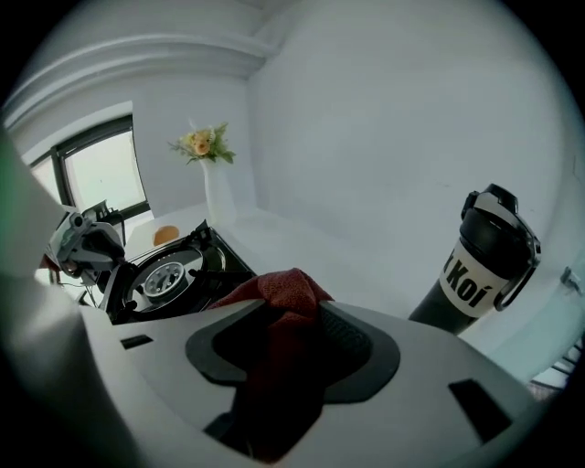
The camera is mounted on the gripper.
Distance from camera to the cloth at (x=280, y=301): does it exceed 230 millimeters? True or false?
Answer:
false
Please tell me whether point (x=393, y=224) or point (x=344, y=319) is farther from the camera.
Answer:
point (x=393, y=224)
